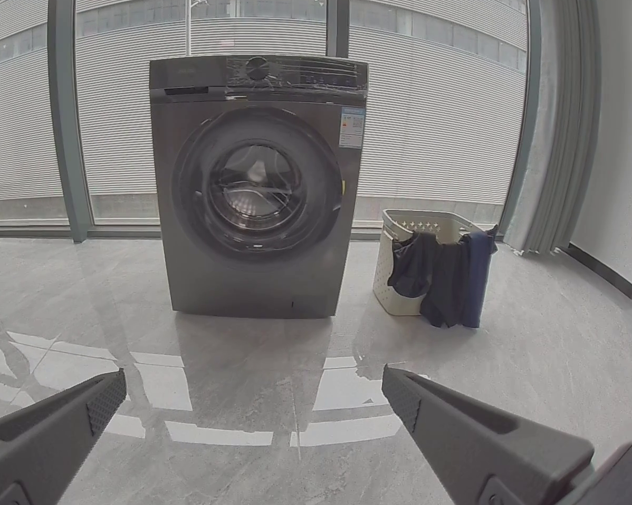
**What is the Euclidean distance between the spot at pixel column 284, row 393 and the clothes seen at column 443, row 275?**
Roughly 646 mm

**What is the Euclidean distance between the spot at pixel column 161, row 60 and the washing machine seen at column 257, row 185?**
Roughly 431 mm

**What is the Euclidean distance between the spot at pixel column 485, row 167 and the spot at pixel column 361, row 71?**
Roughly 1553 mm

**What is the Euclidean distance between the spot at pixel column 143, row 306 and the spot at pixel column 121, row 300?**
Roughly 109 mm

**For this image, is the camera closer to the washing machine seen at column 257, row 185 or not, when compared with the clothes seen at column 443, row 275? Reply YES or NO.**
YES

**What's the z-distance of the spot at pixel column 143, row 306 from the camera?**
Roughly 895 mm

